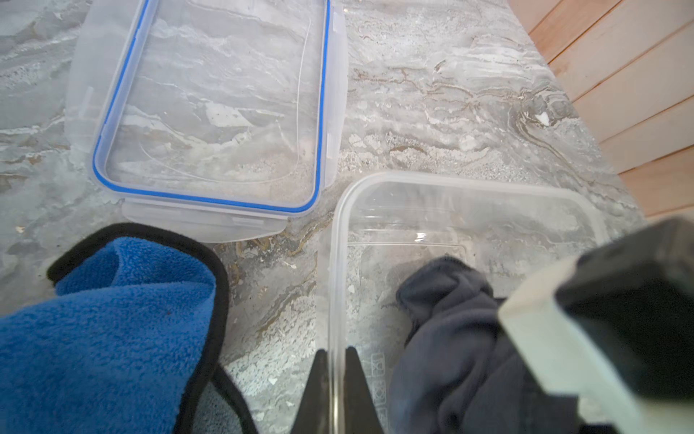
Which is nearer to the camera, would you say: the point at (447,83) or the point at (368,153)?
A. the point at (368,153)
B. the point at (447,83)
A
Which is nearer to the camera, would you say: the point at (244,310) or the point at (219,343)?
A. the point at (244,310)
B. the point at (219,343)
B
Which is nearer to the camera, would you say: the point at (436,93) or the point at (242,33)?
A. the point at (436,93)
B. the point at (242,33)
B
